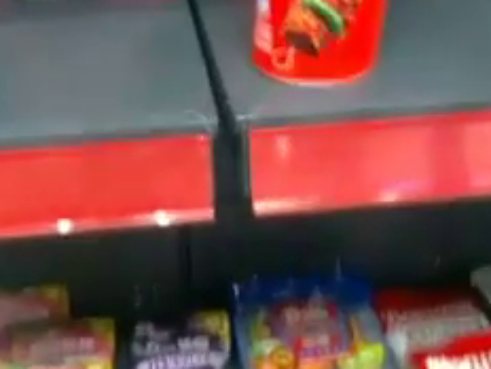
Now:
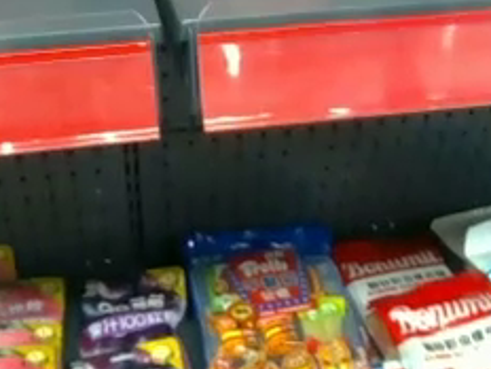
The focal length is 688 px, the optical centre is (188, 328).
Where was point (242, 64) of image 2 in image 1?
[291, 154]
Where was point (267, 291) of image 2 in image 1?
[308, 338]
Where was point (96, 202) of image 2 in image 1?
[147, 248]
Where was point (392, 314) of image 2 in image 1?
[429, 364]
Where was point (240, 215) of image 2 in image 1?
[283, 262]
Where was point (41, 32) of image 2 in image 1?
[115, 131]
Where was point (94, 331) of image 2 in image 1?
out of view
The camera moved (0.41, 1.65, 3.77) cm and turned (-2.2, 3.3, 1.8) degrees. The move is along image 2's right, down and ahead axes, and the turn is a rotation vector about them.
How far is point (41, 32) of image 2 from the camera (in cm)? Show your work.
Match in image 1: (115, 131)
Lens distortion: small
Without the rotation = (115, 131) rotated by (2.2, -3.3, -1.8) degrees = (67, 103)
Shift in y = 103 − 32 = 71 px
Pixels from centre = 103 − 328 = -225 px
Depth = (focal length × move down − pixels from centre × move ahead) ÷ shift = (688 × 1.65 − (-225) × 3.77) ÷ 71 = (1135.2 − (-848.25)) ÷ 71 = 1983.45 ÷ 71 = 27.9 cm
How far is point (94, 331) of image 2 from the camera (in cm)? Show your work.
Match in image 1: out of view, so can't triangulate
Depth by eye ≈ 69.7 cm
